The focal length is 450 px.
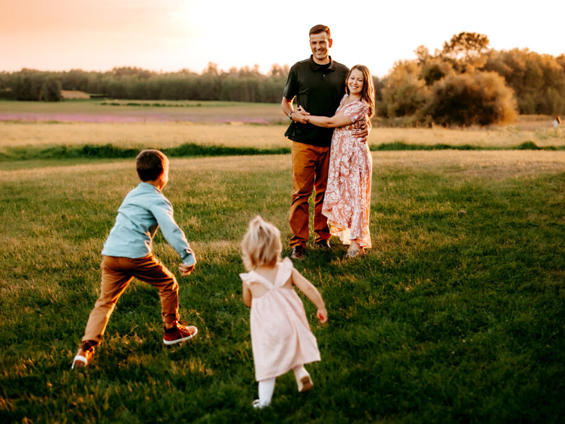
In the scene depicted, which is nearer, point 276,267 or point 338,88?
point 276,267

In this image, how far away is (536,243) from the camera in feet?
21.1

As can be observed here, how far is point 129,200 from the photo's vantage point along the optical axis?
3814 mm

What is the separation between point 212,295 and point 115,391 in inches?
74.5

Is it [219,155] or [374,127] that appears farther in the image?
[374,127]

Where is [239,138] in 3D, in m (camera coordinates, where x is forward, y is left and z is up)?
(26.00, 2.51, 4.28)

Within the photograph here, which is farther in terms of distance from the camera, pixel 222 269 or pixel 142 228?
pixel 222 269

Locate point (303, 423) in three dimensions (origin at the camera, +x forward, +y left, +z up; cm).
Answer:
(315, -15, -150)

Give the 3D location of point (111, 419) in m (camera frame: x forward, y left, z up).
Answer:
(3.26, 1.26, -1.53)

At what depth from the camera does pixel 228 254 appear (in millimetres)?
6461

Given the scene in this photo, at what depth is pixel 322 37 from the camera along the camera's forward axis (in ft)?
19.5

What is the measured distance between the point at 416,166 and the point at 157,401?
10811 millimetres

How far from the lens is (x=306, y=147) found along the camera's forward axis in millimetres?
6333

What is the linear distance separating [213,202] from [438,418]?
694 centimetres

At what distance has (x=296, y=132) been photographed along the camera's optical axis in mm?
6369

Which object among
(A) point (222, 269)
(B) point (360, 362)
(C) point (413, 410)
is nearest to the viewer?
(C) point (413, 410)

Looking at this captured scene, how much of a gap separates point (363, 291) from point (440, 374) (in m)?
1.67

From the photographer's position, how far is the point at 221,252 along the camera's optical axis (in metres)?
6.52

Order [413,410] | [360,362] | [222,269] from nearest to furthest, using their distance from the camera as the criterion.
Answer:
[413,410], [360,362], [222,269]

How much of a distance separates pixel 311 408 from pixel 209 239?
4.35 meters

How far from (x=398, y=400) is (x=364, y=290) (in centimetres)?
193

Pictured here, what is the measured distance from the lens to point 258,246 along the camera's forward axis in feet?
10.2

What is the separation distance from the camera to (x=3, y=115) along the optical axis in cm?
4418
